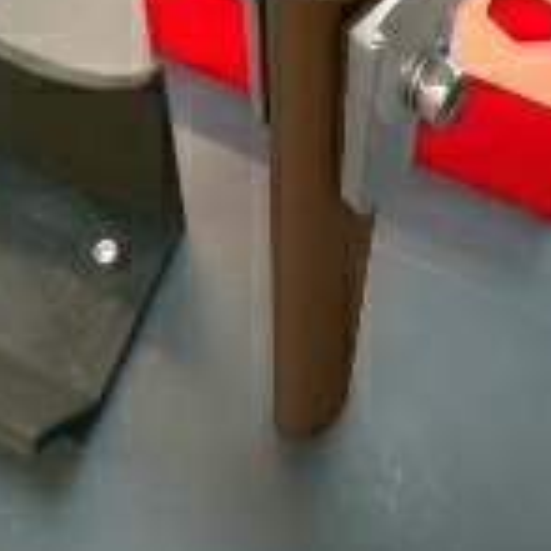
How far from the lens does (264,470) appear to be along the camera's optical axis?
230 mm

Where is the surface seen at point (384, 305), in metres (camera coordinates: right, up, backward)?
(0.049, -0.010, -0.261)

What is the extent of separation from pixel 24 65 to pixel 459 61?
0.611 feet

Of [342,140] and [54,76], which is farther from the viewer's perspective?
[54,76]

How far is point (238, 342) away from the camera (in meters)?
0.253

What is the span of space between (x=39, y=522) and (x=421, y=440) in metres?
0.148

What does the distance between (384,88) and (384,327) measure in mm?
150

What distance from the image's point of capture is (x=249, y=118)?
0.309 metres

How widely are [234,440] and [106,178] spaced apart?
10.7 cm

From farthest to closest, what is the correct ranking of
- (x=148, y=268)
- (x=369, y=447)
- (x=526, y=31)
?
(x=526, y=31) > (x=148, y=268) > (x=369, y=447)

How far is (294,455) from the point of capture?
233 millimetres

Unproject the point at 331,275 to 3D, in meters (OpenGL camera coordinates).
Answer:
(0.017, 0.000, -0.177)

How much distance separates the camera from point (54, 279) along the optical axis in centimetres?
25.9

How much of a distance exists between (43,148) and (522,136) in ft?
0.721

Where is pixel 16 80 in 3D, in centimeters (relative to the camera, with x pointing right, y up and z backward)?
(-11.0, 6.2, -25.0)

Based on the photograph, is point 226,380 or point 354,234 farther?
point 226,380

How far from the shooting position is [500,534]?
0.219 metres

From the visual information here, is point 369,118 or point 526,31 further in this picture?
point 526,31

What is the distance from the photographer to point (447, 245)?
0.900 ft

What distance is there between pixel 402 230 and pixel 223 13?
4.76 inches

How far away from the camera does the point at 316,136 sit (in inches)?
5.59

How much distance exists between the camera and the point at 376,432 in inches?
9.31

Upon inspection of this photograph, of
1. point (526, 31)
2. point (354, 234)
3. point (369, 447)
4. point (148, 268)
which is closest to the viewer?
point (354, 234)
